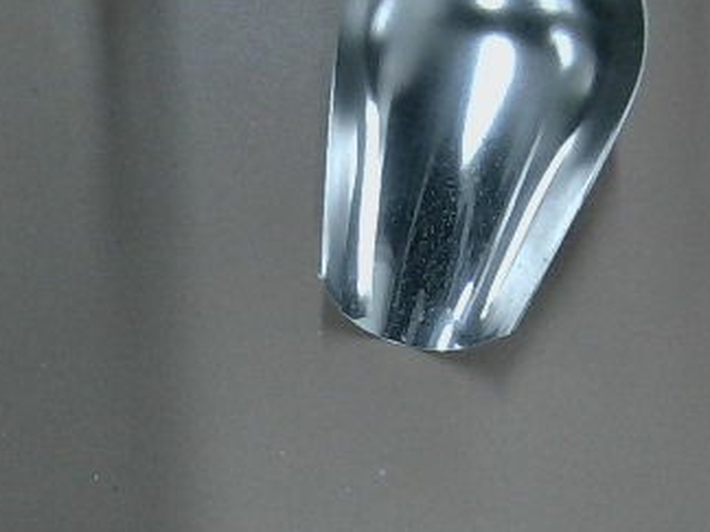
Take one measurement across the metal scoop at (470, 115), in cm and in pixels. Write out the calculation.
Actual span: about 9.4 cm
Endpoints: (330, 90), (615, 142)
Apparent span = sqrt((615 - 330)^2 + (142 - 90)^2) = 290 px
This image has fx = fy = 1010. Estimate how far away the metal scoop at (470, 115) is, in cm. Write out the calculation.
Distance = focal length * actual span / apparent span = 1010 * 9.4 / 290 = 32.7 cm
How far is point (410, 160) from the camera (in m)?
0.336
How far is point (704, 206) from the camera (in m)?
0.355
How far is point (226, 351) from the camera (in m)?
0.357
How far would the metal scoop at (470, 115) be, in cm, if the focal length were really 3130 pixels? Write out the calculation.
Distance = focal length * actual span / apparent span = 3130 * 9.4 / 290 = 101.5 cm
